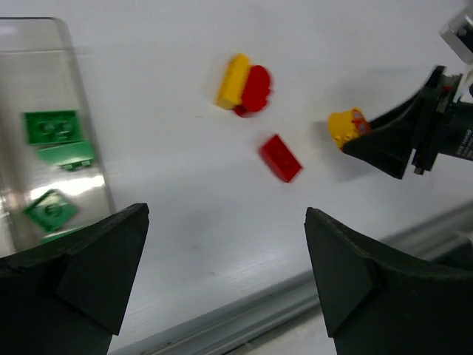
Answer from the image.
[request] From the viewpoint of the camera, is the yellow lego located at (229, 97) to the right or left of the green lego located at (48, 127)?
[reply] right
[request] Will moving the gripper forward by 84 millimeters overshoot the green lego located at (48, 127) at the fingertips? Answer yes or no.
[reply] no
